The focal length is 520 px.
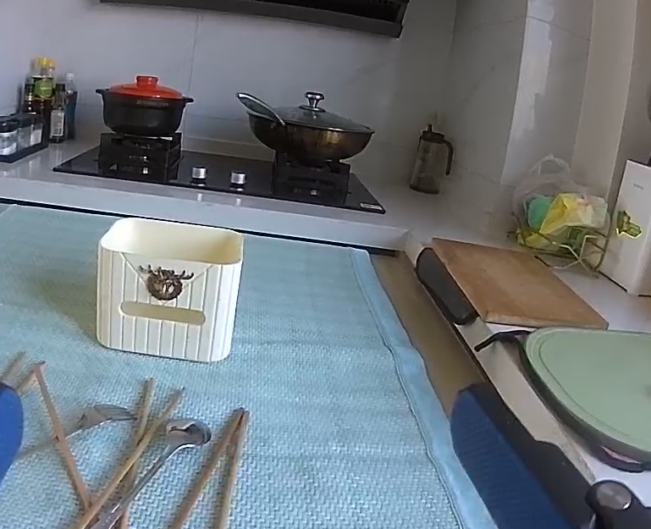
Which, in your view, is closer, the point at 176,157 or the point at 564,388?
the point at 564,388

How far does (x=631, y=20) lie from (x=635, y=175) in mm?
332

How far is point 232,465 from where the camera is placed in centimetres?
43.3

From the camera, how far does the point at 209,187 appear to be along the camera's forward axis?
3.591ft

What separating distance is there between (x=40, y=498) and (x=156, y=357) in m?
0.250

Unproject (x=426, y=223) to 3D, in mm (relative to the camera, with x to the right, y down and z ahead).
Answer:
(222, -86, 1129)

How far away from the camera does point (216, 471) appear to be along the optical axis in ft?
1.404

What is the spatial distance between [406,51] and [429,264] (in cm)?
87.4

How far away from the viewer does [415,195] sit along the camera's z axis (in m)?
1.426

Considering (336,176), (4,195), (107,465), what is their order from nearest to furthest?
(107,465) → (4,195) → (336,176)

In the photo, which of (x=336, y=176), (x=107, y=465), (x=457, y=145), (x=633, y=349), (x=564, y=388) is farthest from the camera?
(x=457, y=145)

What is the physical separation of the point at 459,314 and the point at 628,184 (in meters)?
0.541

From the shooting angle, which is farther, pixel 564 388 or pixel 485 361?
pixel 485 361

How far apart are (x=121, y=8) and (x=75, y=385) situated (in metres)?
1.278

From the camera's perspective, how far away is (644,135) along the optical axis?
965 millimetres

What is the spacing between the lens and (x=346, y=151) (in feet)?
4.000

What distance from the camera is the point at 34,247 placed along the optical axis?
775 mm

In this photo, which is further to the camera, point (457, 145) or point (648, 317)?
point (457, 145)

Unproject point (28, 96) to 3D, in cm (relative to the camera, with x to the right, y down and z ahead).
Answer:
(-82.1, -47.2, 123.0)

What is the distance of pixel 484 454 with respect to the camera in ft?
0.358

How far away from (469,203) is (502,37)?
1.397ft

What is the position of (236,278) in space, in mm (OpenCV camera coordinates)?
(-97, 15, 567)

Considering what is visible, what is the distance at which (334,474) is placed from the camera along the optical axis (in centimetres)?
45.1
